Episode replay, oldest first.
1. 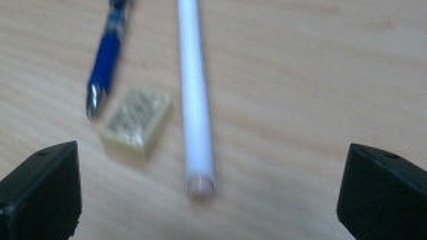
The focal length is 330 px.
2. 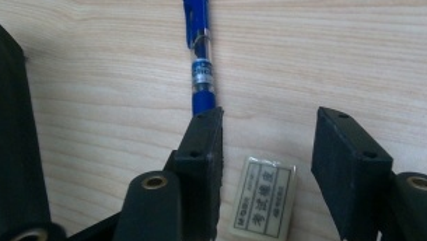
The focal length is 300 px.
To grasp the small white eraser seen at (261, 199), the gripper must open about 2 centimetres.
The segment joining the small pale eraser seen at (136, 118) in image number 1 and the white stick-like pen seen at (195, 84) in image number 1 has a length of 4 centimetres.
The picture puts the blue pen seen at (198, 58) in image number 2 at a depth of 16 centimetres.
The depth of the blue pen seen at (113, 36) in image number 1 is 19 centimetres.
